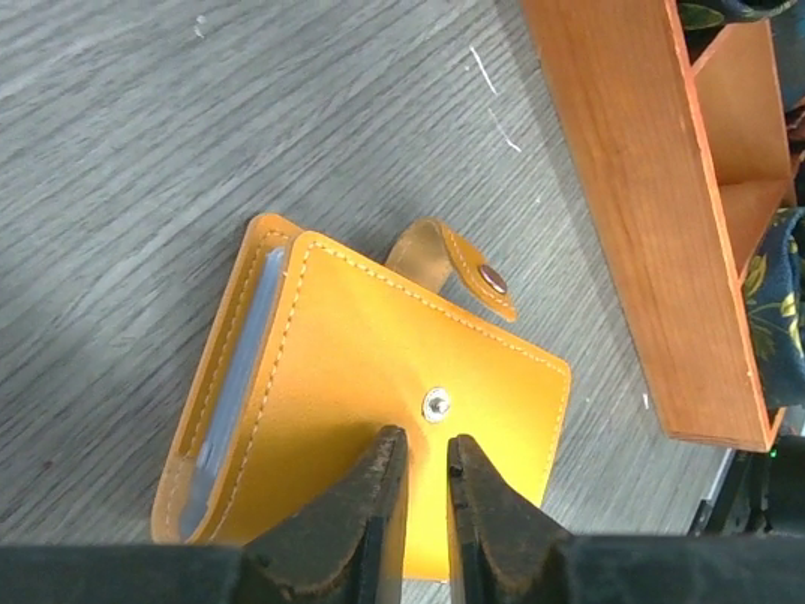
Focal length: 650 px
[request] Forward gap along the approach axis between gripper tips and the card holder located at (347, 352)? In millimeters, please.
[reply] 6 mm
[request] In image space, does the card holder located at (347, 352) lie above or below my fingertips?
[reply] Above
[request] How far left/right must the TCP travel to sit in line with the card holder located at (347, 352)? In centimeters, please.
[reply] Left by 1.5 cm
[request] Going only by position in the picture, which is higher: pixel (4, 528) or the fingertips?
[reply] The fingertips
